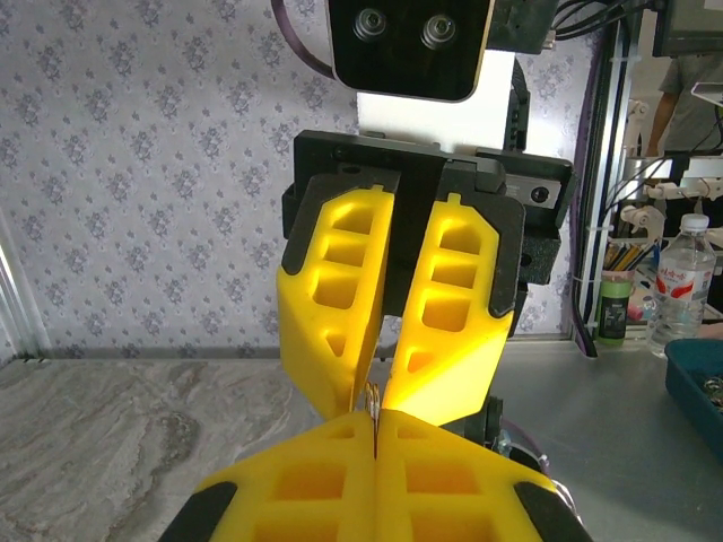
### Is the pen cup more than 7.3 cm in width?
No.

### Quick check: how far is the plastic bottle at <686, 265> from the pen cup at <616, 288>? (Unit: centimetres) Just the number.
10.6

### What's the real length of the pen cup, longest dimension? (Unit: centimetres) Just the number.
12.0

